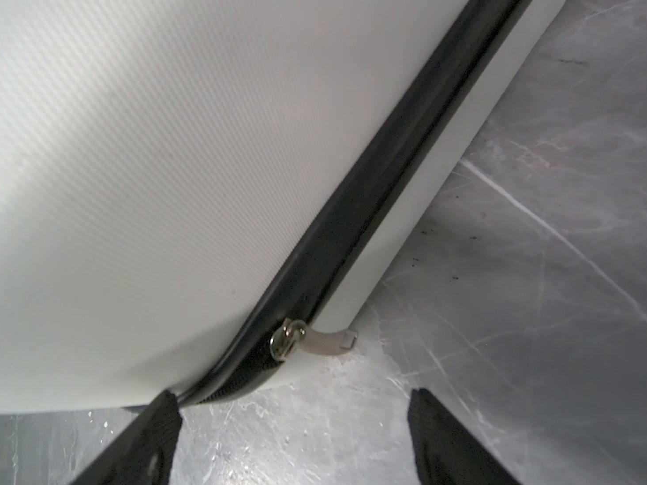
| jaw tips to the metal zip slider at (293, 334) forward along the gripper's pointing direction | 2.2 cm |
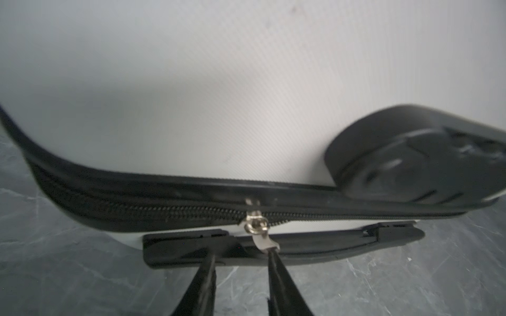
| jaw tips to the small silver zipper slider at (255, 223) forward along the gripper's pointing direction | 0.9 cm |
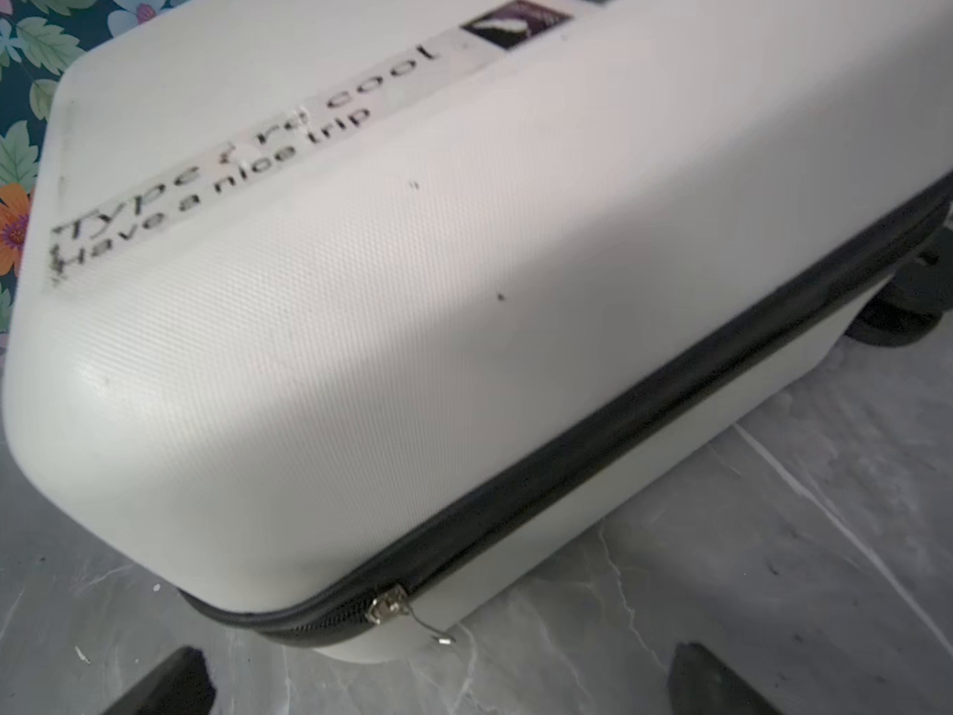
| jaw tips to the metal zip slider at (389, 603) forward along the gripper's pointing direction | 4.7 cm |
